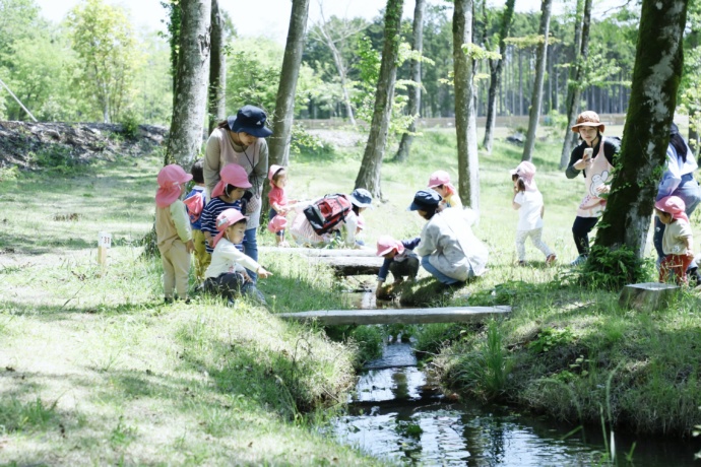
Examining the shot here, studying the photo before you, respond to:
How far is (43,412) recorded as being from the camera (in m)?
4.59

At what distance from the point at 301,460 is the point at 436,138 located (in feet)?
112

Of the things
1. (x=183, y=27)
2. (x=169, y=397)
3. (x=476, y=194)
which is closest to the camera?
(x=169, y=397)

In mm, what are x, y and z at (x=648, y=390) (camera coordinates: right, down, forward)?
(2431, 1279, 6340)

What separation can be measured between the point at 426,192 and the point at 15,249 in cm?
615

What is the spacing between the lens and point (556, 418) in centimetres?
654

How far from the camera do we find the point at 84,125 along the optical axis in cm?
2772

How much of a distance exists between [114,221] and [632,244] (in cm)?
1088

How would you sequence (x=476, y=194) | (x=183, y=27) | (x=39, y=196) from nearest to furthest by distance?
(x=183, y=27) → (x=476, y=194) → (x=39, y=196)

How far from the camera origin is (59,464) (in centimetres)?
401

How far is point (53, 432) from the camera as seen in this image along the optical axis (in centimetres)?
436

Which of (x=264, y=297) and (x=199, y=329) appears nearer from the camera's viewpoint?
(x=199, y=329)

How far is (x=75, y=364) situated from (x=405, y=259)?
565 centimetres

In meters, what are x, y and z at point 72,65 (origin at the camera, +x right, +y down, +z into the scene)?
(-18.09, -10.94, 50.62)

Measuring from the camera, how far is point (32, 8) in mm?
59281

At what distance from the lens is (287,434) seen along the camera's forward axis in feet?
16.6

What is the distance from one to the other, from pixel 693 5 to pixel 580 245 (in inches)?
861

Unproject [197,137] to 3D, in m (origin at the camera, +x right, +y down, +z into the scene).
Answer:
(-2.06, -1.30, 10.50)

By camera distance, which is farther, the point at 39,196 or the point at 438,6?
the point at 438,6

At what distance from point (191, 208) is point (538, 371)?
4.71m

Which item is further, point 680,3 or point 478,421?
point 680,3

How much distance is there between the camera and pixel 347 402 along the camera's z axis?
6980 mm

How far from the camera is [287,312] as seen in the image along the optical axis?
8.01 metres
